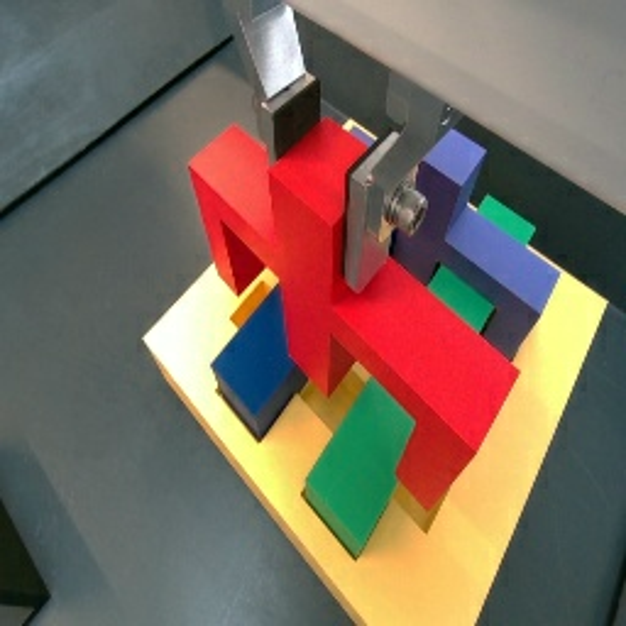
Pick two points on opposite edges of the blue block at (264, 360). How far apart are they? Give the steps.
Physical size ≈ 4.8 cm
Edge pixels: (235, 335), (300, 390)
Apparent size = √((300 − 235)² + (390 − 335)²) = 85 px
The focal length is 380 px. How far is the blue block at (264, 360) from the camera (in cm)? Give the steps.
Depth = focal length × physical size ÷ apparent size = 380 × 4.8 ÷ 85 = 21.5 cm
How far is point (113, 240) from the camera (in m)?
0.359
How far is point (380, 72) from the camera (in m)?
0.370
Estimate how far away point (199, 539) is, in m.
0.256
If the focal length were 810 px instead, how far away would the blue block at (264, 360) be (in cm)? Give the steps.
Depth = focal length × physical size ÷ apparent size = 810 × 4.8 ÷ 85 = 45.7 cm
